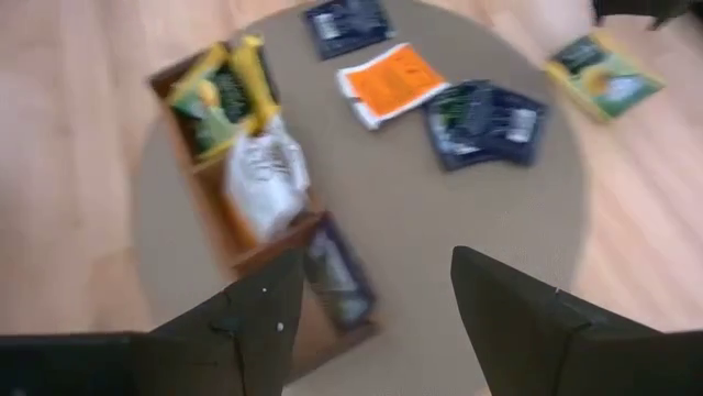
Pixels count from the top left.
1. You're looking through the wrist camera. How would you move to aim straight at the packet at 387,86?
right: 0.9 inches, then up: 1.6 inches
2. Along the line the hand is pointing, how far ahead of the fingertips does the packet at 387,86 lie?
about 9.2 inches
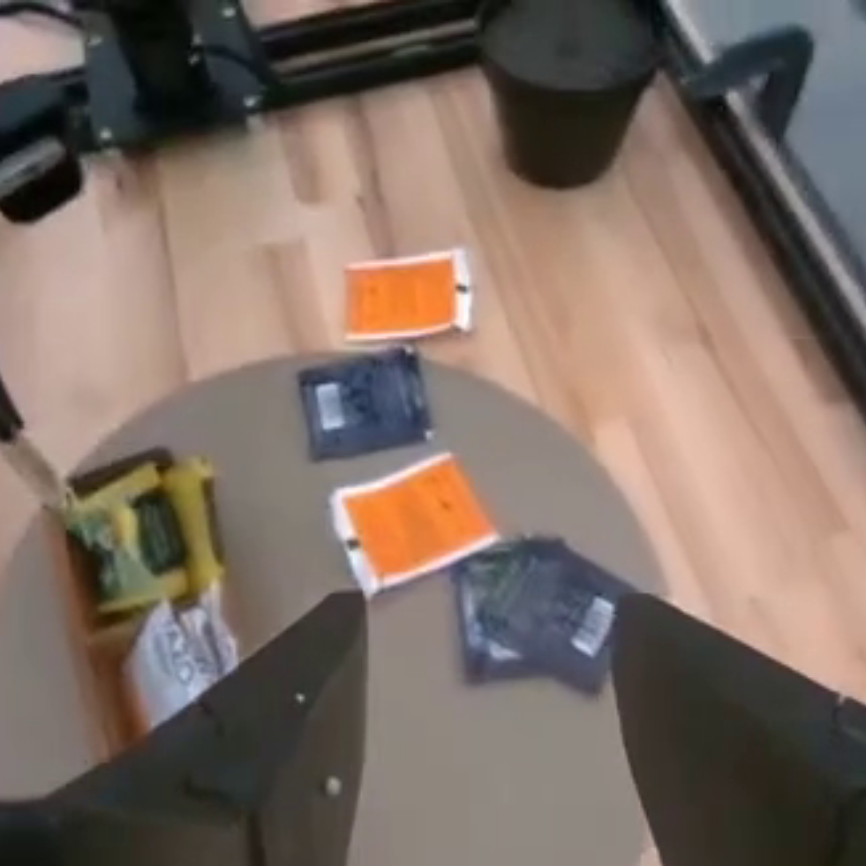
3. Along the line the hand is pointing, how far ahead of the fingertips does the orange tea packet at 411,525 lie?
about 13.7 inches
